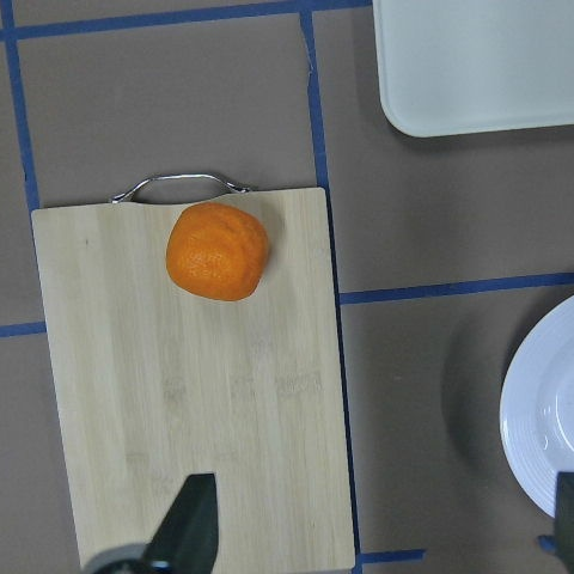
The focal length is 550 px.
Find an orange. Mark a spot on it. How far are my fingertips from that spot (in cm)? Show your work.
Where the fingertips would meet: at (380, 487), depth ≈ 16.0 cm
Orange: at (217, 256), depth ≈ 38.7 cm
Ahead = object depth − fingertip depth = 38.7 − 16.0 = 22.7 cm
Right of the fingertips ≈ -9.8 cm
Down from the fingertips ≈ -7.9 cm
Distance = √(ahead² + right² + down²) = √(22.7² + (-9.8)² + (-7.9)²) = 26.0 cm
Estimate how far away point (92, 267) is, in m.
0.456
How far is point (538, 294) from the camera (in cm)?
47.3
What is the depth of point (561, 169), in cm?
46.0
